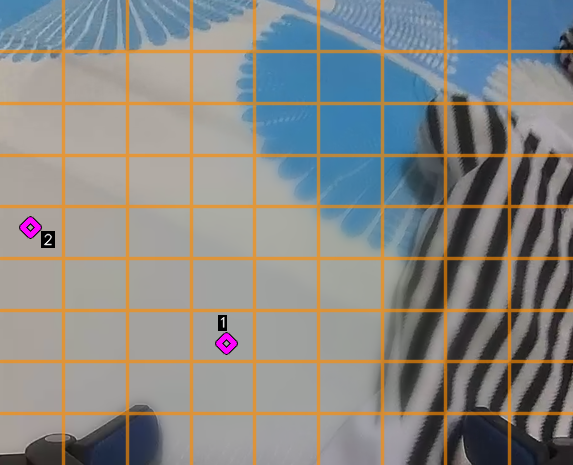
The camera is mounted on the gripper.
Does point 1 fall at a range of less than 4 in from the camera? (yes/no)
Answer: No.
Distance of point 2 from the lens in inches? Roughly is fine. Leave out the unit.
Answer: 8
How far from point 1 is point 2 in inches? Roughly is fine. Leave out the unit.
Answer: 4
